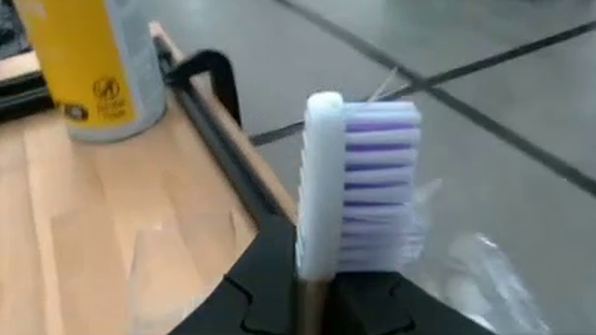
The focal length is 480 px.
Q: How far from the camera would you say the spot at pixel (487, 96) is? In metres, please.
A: The camera sees the spot at pixel (487, 96) at a depth of 2.060 metres.
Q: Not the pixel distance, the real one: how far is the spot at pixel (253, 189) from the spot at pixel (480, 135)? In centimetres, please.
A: distance from the spot at pixel (253, 189) to the spot at pixel (480, 135) is roughly 164.9 centimetres
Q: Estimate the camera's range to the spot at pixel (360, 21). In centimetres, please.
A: The distance from the camera to the spot at pixel (360, 21) is 272.1 centimetres.
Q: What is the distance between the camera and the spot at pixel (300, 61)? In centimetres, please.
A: The spot at pixel (300, 61) has a depth from the camera of 238.2 centimetres.
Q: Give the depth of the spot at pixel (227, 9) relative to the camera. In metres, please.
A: Along the camera's viewing axis, the spot at pixel (227, 9) is 2.997 metres out.
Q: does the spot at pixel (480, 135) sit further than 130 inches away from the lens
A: No
